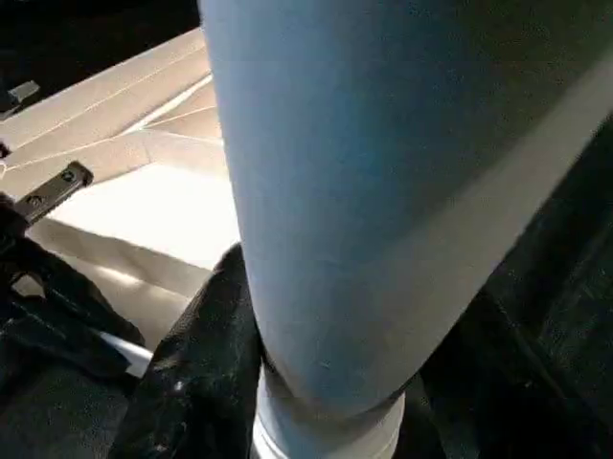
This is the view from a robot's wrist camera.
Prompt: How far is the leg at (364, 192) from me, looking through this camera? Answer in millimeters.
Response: The camera is 44 mm from the leg at (364, 192).

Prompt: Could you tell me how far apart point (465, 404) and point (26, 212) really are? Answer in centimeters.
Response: Just about 22.7 cm.

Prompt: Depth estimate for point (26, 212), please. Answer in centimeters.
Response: 20.2 cm from the camera.

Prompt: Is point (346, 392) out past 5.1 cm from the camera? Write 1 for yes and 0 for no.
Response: 1

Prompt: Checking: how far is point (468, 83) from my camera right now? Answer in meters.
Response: 0.035 m.

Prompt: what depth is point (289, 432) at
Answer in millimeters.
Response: It's roughly 101 mm from the lens.

